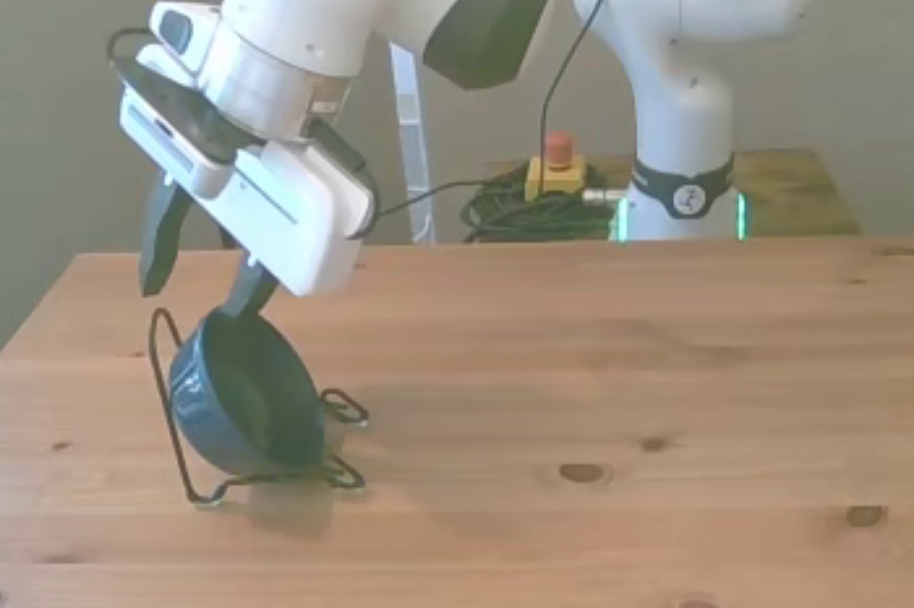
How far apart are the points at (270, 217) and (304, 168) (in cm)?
4.2
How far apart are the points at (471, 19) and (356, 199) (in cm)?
13.4
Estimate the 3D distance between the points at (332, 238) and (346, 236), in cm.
1.1
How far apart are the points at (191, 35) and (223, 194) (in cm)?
9.7
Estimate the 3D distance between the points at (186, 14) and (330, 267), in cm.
17.5
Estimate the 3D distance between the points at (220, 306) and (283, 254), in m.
0.08
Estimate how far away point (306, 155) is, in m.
0.61
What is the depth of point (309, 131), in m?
0.61
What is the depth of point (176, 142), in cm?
65.4
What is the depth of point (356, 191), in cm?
60.0
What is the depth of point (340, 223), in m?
0.60
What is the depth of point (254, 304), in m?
0.67
